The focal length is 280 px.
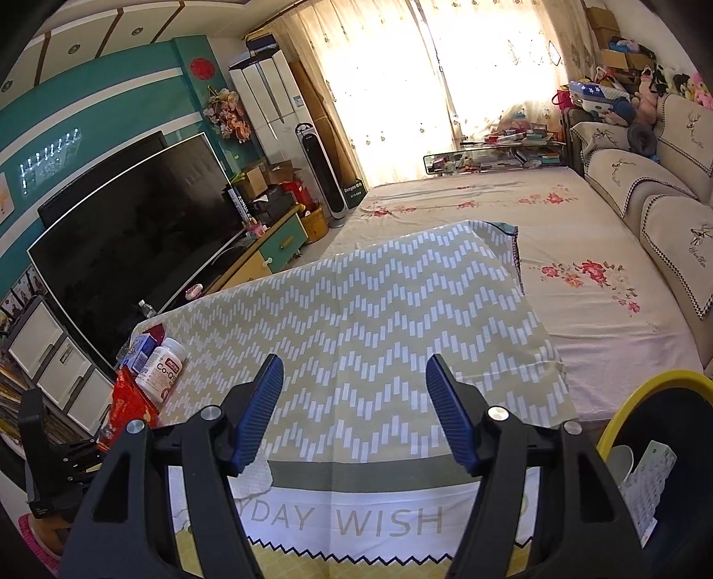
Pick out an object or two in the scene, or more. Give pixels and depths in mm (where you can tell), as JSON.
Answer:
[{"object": "wrapper", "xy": [129, 405]}, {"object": "large TV", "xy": [134, 232], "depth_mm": 1188}, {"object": "sofa", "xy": [669, 232]}]

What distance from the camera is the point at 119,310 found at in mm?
1109

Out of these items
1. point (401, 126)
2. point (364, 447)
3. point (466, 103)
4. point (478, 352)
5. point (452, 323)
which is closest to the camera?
point (364, 447)

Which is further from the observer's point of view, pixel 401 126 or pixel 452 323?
pixel 401 126

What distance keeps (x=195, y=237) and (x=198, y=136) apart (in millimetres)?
761

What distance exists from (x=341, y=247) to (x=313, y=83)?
6.125 feet

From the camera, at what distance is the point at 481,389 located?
17.3 cm

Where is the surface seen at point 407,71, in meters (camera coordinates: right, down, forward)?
(0.465, -1.943, 1.816)

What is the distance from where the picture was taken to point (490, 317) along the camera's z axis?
21.1 centimetres

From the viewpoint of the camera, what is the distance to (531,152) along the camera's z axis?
1.661m

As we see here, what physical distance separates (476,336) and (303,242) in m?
2.053

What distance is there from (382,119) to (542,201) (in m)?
1.675

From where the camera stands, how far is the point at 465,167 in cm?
199.7

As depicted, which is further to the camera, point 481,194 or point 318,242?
point 318,242

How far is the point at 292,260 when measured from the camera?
6.859 ft

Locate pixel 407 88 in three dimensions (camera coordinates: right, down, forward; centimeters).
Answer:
(47.2, -182.1, 193.2)

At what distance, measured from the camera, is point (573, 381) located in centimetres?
54.0

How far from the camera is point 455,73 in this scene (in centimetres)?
168.7
